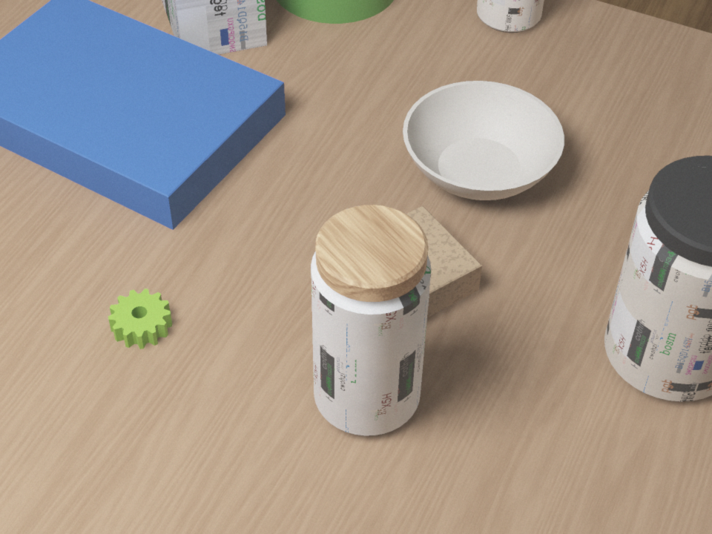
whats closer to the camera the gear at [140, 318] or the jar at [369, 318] the jar
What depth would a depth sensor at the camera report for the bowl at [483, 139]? 91.1 centimeters
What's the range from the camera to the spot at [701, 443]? 74.3 centimeters
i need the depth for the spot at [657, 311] 70.7 centimeters
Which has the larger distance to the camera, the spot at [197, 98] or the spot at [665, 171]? the spot at [197, 98]
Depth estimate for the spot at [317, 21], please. 100.6 centimeters
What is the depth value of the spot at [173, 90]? 89.8 centimeters
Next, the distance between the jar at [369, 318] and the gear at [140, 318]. 19.5 centimeters
